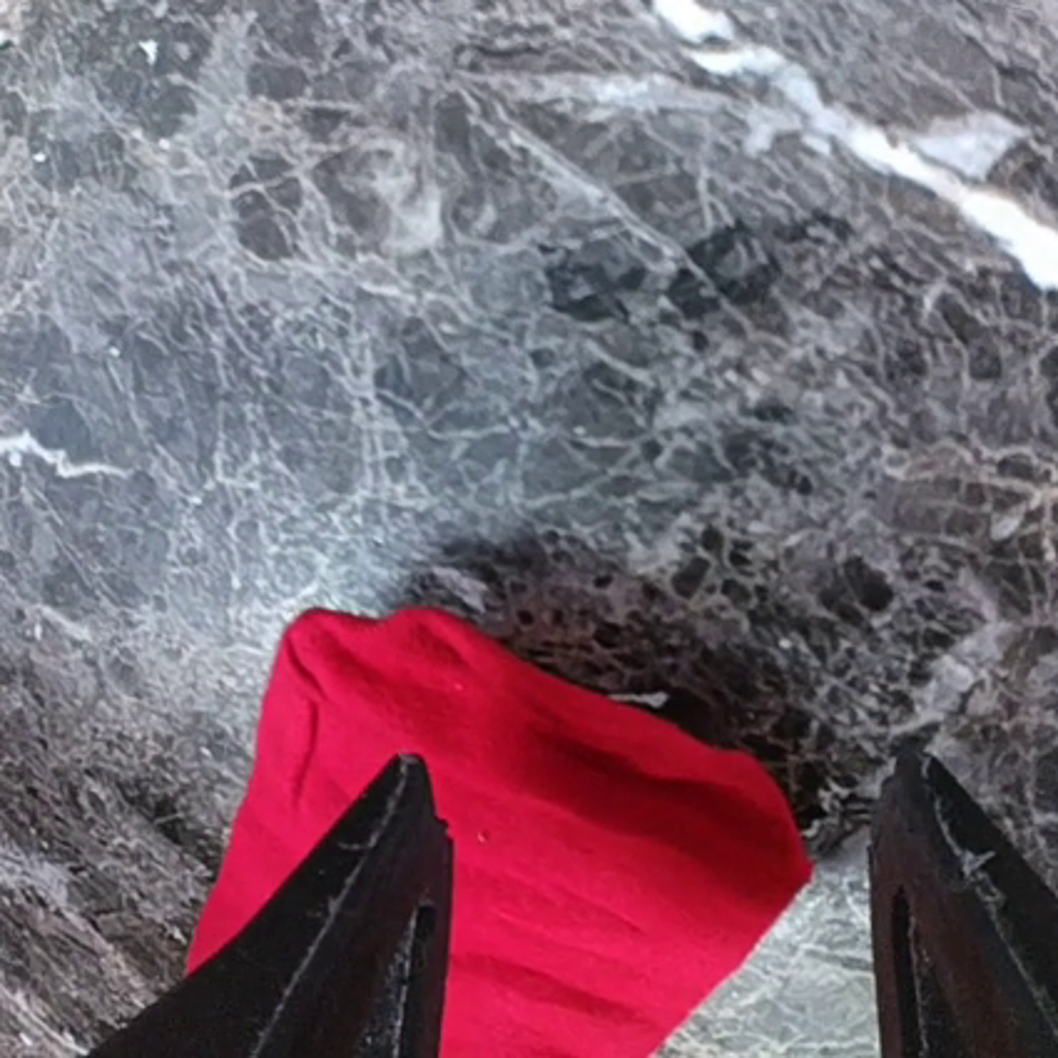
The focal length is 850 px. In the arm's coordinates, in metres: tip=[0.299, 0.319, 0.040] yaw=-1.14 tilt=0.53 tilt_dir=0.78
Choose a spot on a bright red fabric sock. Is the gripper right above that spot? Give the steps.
Bright red fabric sock: pixel (631, 857)
Where the gripper would land: (710, 666)
Offset right in the image ≈ -0.009 m
Offset up in the image ≈ -0.024 m
Image right, in the arm's axes = (cos(yaw), sin(yaw)) = (cos(-1.14), sin(-1.14)) = (0.418, -0.909)
Image up, in the arm's axes = (-sin(yaw), cos(yaw)) = (0.909, 0.418)
Move = offset right × image right + offset up × image up = -0.009 × (0.418, -0.909) + (-0.024) × (0.909, 0.418) = (-0.026, -0.002) m
Goal = tip + move = (0.299, 0.319) + (-0.026, -0.002) = (0.273, 0.317) m
Length of the move = √((-0.026)² + (-0.002)²) = 0.026 m
Lined up (within 0.02 m)? 0.026 ≥ 0.02, so no
